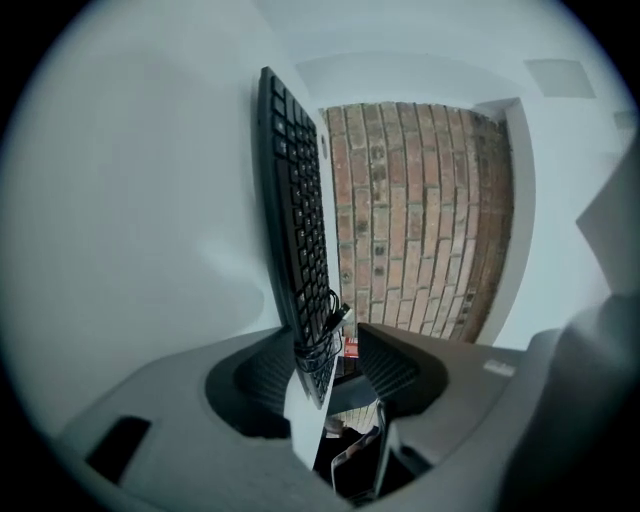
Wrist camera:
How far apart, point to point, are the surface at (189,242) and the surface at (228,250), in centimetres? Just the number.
2.8
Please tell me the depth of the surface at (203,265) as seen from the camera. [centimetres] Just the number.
7.3
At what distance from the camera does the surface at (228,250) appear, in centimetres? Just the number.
9.1
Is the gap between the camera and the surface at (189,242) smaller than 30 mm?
no
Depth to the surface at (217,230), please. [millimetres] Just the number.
83
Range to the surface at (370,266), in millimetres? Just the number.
540
